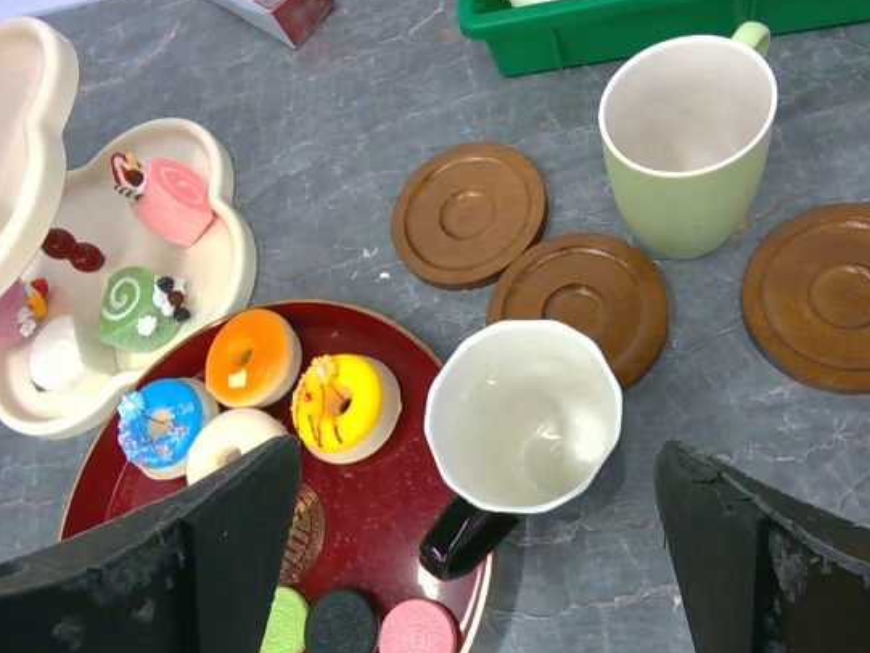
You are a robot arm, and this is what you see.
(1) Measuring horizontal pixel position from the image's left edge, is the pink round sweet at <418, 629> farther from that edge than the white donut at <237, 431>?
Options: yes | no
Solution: yes
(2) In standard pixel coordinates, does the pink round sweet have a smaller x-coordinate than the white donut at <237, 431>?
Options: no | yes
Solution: no
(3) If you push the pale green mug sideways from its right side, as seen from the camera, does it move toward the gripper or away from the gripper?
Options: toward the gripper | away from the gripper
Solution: toward the gripper
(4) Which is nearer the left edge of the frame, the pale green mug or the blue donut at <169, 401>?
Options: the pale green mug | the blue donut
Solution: the blue donut
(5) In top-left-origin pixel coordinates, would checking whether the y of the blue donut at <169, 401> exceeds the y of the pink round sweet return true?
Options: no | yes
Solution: no
